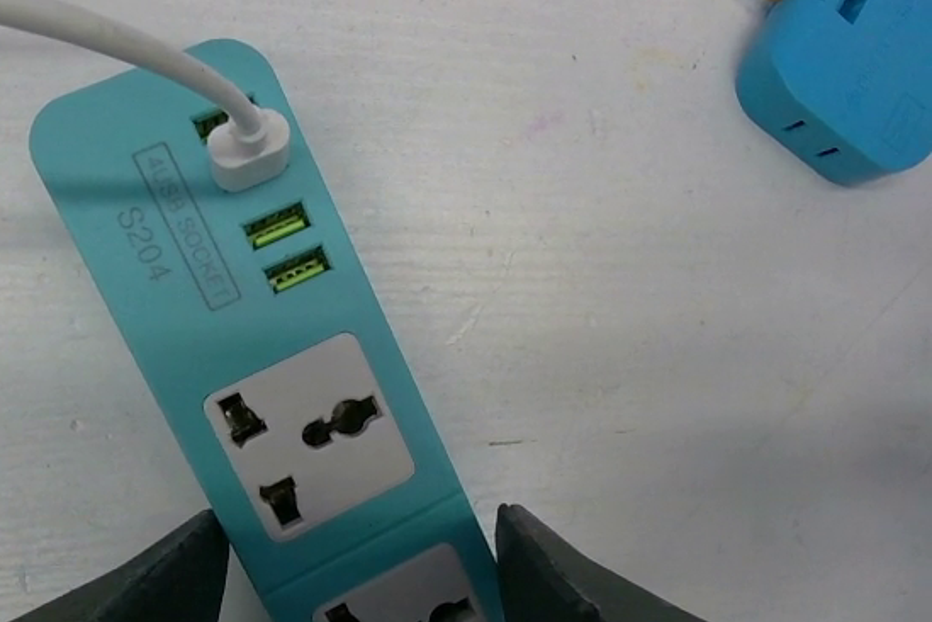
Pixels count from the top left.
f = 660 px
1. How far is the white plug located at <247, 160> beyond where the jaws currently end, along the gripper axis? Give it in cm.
3
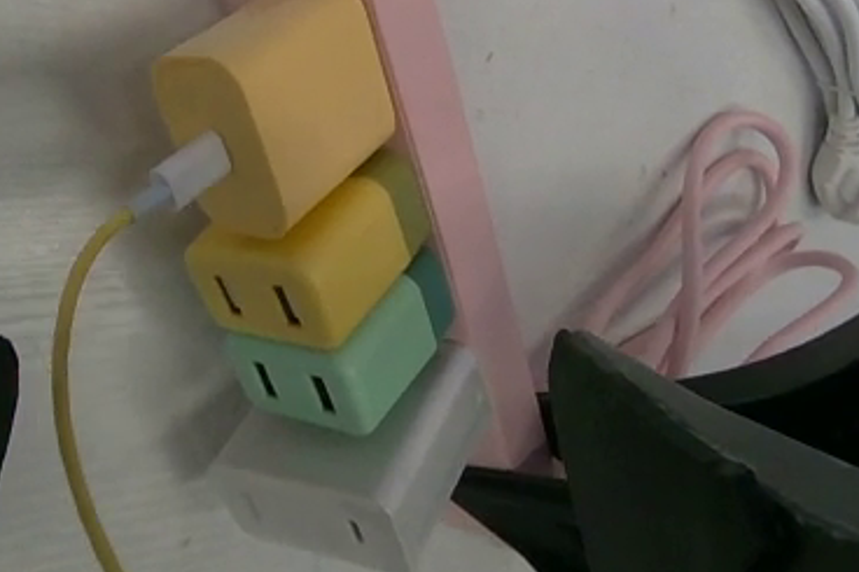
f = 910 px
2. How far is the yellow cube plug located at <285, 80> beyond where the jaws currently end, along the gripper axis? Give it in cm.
6
